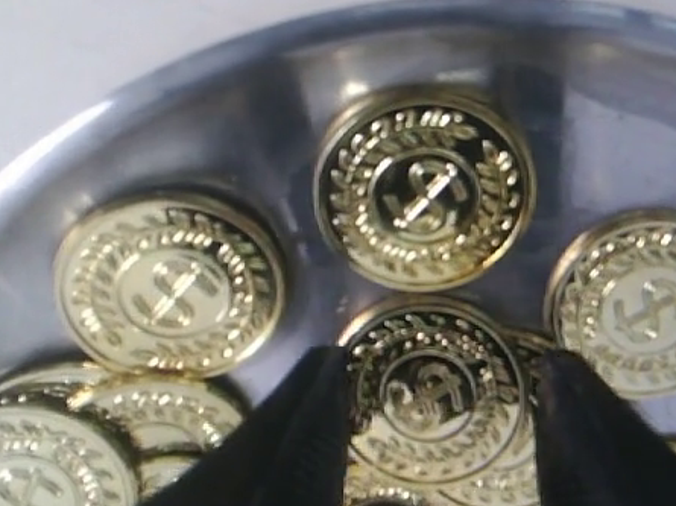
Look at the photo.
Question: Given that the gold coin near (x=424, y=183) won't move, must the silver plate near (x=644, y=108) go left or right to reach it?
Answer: left

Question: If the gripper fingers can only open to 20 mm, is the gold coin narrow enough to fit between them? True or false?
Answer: false

